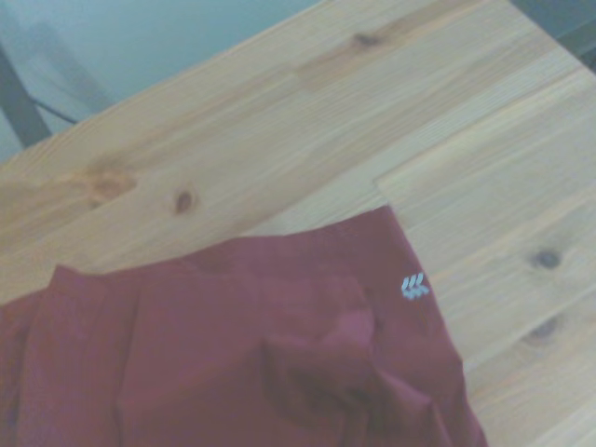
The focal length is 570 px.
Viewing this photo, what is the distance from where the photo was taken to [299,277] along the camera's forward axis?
36.4 cm

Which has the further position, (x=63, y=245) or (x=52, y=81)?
(x=52, y=81)

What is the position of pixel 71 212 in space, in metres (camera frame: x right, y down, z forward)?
(-0.163, -0.010, 0.418)

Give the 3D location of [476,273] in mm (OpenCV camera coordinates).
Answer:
(111, 29, 354)

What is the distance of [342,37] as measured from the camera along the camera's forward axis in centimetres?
47.3

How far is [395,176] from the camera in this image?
0.398m

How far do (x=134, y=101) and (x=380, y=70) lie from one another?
19.9 centimetres

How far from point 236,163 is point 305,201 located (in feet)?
0.210

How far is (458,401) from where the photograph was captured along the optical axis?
31.1 centimetres

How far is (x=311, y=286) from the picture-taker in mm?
360

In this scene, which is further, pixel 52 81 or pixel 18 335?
pixel 52 81

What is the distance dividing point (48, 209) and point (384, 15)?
0.307m

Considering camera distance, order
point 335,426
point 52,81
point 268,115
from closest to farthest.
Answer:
point 335,426 → point 268,115 → point 52,81

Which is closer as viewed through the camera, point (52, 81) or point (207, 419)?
point (207, 419)

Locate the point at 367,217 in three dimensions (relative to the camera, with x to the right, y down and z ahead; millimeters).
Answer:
(47, -6, 378)

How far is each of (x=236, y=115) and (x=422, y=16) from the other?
6.88 inches

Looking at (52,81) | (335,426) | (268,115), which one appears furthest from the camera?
(52,81)

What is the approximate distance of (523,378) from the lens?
320mm

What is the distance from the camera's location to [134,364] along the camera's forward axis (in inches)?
13.37

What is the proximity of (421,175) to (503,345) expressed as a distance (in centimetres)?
12.7

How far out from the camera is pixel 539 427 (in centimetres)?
30.7

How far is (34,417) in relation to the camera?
33.5 centimetres

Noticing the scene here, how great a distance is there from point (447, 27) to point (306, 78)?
0.395 feet
